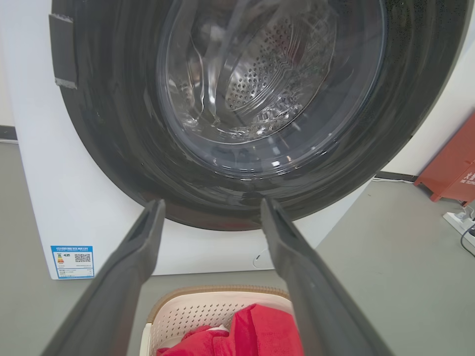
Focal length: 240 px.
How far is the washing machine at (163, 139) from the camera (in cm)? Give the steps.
Physical size ≈ 55.0 cm
Endpoints: (19, 139), (408, 139)
Size in the image = 408 - 19 = 389 px
Depth = focal length * physical size / size in the image = 240 * 55.0 / 389 = 33.9 cm
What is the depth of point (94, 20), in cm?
21.3
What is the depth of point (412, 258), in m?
0.791
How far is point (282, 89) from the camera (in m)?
0.359
